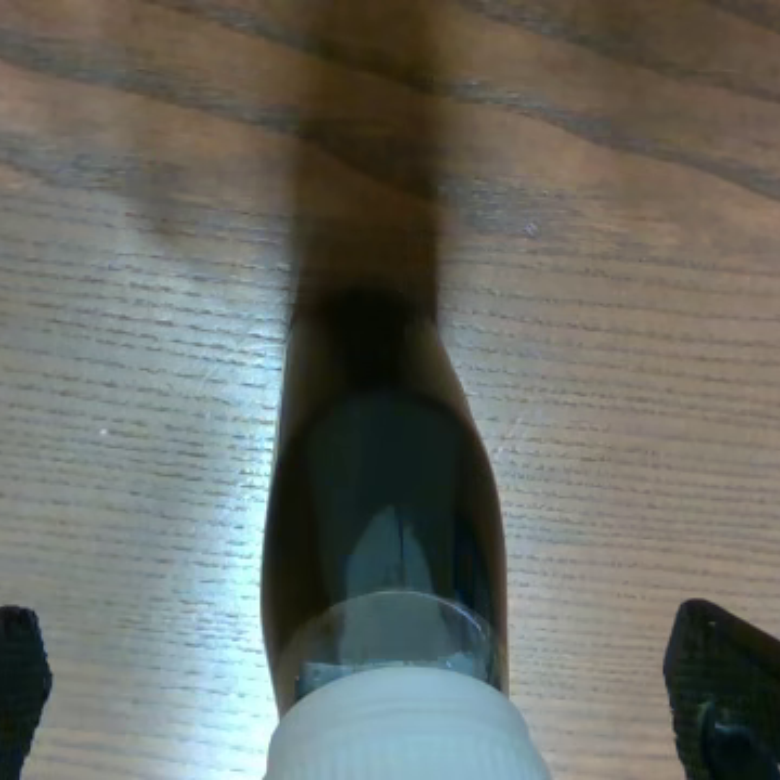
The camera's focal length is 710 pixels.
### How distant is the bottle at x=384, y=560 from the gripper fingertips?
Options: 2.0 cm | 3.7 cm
2.0 cm

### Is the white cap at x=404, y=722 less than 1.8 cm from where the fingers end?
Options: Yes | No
No

